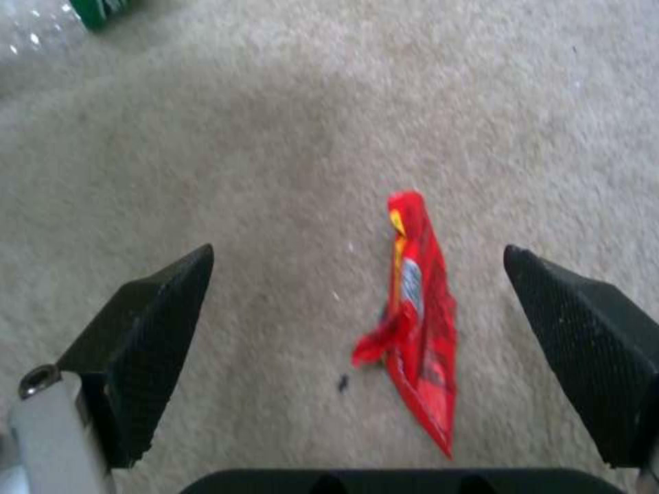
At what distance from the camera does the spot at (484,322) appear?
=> around 5.9 in
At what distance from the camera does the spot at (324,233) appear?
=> around 6.8 in
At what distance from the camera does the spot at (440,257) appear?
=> around 6.3 in
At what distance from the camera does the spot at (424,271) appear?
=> around 5.5 in
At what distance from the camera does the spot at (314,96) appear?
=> around 8.5 in
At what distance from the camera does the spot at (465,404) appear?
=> around 5.4 in
